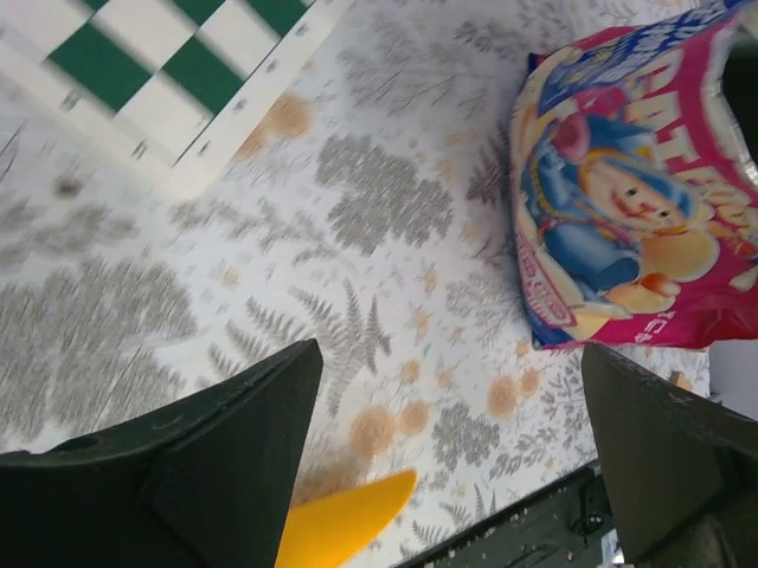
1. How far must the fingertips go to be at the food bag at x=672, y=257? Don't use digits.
Two hundred thirty-six millimetres
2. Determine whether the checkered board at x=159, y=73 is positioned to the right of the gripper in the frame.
No
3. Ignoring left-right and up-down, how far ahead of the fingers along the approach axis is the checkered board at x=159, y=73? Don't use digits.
Two hundred two millimetres
